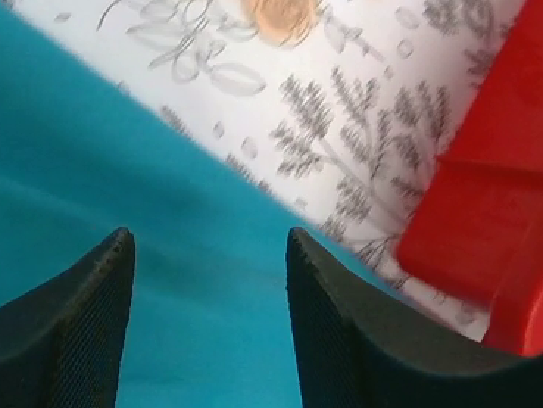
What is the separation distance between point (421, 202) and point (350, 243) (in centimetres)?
3.5

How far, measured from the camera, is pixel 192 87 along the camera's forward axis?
7.30 inches

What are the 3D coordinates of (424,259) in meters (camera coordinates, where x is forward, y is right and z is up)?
(0.218, 0.055, -0.020)

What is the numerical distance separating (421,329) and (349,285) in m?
0.020

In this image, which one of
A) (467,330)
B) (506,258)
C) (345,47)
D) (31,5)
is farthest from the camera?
(467,330)

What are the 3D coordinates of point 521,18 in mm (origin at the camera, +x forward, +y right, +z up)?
(242, 102, 76)

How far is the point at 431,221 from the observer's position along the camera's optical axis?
0.739 feet

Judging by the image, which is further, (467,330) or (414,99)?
(467,330)

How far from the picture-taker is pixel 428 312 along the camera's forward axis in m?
0.251

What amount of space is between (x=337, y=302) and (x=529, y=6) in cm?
20.0

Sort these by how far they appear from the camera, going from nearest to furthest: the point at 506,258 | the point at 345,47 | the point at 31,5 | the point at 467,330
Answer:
the point at 31,5
the point at 506,258
the point at 345,47
the point at 467,330

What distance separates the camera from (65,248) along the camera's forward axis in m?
0.173

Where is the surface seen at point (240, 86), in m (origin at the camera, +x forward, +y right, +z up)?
(0.193, -0.011, 0.040)

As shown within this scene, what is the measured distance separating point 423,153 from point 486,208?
0.041 m

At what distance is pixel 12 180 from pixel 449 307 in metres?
0.183

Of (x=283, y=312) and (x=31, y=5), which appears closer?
(x=31, y=5)

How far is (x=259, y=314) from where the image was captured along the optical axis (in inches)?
8.22

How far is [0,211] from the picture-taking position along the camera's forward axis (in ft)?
0.531

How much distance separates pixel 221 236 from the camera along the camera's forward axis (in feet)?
0.647

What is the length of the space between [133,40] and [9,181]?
5.7 centimetres

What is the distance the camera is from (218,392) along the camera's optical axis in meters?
0.205

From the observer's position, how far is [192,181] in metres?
0.189

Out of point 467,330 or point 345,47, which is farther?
point 467,330
